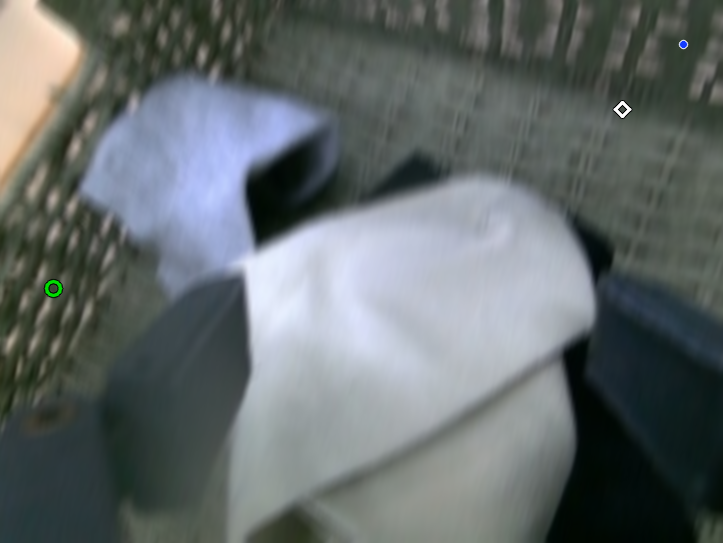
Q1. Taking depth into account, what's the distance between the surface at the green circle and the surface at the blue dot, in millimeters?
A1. 239mm

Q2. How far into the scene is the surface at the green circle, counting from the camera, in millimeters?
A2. 188mm

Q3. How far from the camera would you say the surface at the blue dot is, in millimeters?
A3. 156mm

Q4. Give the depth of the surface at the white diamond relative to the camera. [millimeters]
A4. 183mm

